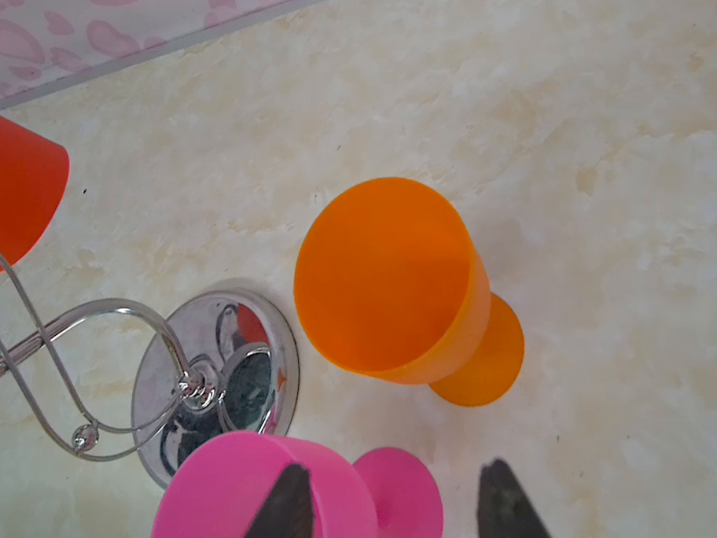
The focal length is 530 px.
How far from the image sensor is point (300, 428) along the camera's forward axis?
412 millimetres

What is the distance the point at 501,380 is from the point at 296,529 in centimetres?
28.9

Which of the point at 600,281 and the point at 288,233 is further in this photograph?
the point at 288,233

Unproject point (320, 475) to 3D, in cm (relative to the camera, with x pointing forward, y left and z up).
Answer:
(23.1, 1.5, -7.7)

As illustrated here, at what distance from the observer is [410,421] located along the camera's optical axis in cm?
37.9

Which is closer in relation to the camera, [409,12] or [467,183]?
[467,183]

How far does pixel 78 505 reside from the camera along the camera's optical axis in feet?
1.567

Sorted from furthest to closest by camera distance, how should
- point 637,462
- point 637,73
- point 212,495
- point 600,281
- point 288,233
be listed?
point 288,233, point 637,73, point 600,281, point 637,462, point 212,495

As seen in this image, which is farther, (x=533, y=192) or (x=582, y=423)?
(x=533, y=192)

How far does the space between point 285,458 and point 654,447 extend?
220mm

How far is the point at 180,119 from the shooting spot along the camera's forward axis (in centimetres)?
56.3

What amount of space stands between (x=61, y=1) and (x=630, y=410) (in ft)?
2.211

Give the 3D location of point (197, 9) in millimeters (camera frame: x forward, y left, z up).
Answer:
(592, 186, 284)

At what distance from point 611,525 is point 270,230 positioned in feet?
1.053

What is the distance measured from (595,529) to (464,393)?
101 millimetres

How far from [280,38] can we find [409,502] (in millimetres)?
421

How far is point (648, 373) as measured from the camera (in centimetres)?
32.4

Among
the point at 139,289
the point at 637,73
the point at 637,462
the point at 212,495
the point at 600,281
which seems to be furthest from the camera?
the point at 139,289

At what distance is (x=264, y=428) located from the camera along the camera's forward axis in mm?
399

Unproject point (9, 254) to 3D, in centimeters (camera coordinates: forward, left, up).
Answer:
(31.7, 19.9, 1.0)

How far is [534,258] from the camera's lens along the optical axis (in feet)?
1.212

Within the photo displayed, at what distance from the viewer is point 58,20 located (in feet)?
2.015

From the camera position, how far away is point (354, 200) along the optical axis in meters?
0.253
